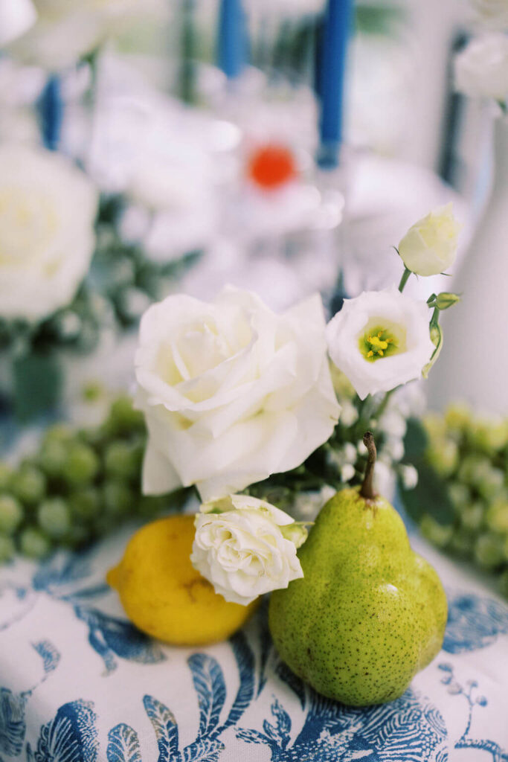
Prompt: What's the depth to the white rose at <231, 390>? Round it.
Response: About 34 cm.

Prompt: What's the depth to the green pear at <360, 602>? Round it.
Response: About 34 cm.

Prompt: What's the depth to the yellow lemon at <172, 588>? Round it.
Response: About 38 cm.

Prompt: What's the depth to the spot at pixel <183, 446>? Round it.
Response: About 35 cm.

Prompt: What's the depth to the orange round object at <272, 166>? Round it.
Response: About 81 cm.

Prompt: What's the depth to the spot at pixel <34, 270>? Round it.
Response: About 53 cm.

